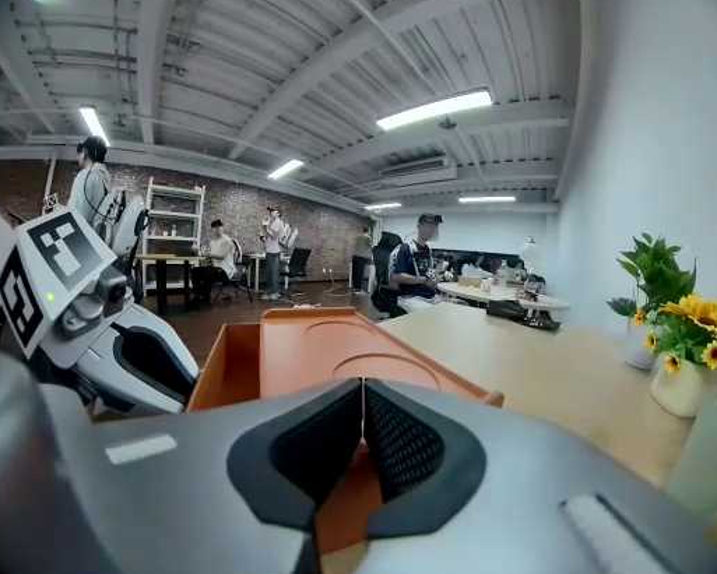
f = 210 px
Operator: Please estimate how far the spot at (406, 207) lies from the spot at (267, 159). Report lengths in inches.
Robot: 135.8in
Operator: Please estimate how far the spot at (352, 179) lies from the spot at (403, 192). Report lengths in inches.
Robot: 50.1in
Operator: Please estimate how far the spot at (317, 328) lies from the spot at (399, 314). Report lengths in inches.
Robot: 73.0in
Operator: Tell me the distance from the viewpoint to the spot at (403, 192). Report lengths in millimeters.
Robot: 4789mm
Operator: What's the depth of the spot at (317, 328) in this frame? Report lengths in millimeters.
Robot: 235mm
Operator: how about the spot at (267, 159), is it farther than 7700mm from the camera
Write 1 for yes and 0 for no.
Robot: 0
